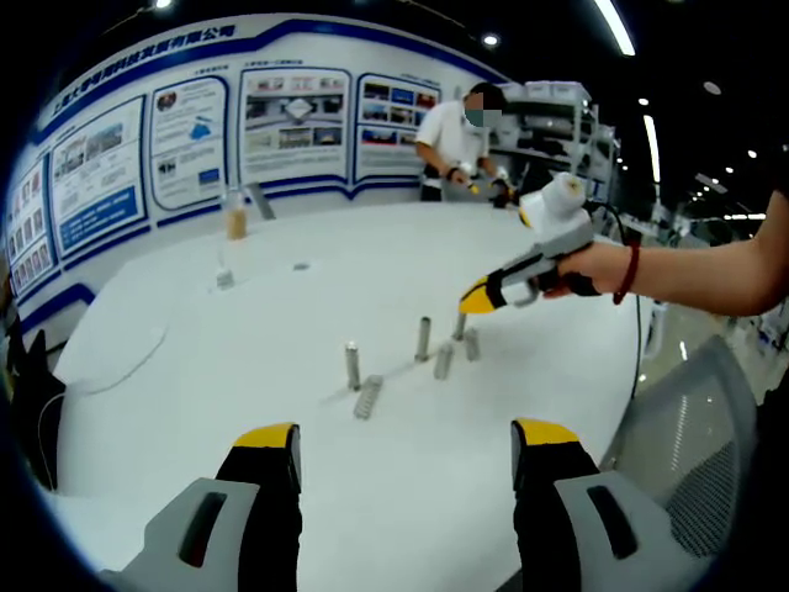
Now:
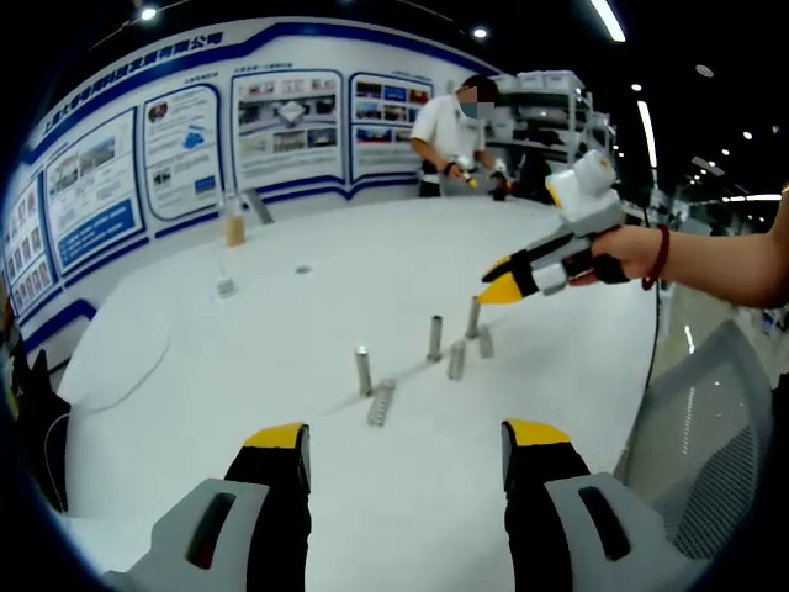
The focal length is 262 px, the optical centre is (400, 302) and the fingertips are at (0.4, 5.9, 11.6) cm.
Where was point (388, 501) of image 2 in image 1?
[372, 492]
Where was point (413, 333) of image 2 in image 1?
[402, 333]
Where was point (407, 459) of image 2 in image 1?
[391, 453]
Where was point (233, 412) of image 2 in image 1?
[226, 402]
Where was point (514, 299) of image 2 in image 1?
[487, 310]
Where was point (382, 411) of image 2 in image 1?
[368, 406]
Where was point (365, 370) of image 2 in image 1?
[354, 365]
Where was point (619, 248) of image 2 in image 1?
[587, 267]
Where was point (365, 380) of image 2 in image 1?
[354, 375]
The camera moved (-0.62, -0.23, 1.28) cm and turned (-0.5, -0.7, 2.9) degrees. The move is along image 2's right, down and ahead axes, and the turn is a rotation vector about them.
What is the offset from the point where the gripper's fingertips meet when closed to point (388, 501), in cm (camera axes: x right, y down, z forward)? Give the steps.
Same point in image 1: (372, 492)
Lens distortion: too large to triangulate
Estimated depth ≈ 16.0 cm
Right of the camera ≈ -0.9 cm
Down from the camera ≈ 15.4 cm
Offset = (right, down, depth) - fingertips = (-0.9, 15.4, 16.0) - (0.4, 5.9, 11.6) = (-1.3, 9.5, 4.4) cm
Between the fingers? no
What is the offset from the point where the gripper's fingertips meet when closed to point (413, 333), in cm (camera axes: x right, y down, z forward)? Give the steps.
Same point in image 1: (402, 333)
Lens distortion: small
Without the rotation = (402, 333) rotated by (0.5, 0.7, -2.9) degrees = (407, 330)
Disparity in x = 407 - 413 = -6 px, too small to triangulate
Estimated depth ≈ 34.6 cm
Right of the camera = (x - centre x) * depth / focal length = (413 - 400) * 34.6 / 262 = 1.7 cm
Down from the camera = (y - centre y) * depth / focal length = (333 - 302) * 34.6 / 262 = 4.1 cm
Offset = (right, down, depth) - fingertips = (1.7, 4.1, 34.6) - (0.4, 5.9, 11.6) = (1.3, -1.8, 23.0) cm
Between the fingers? no
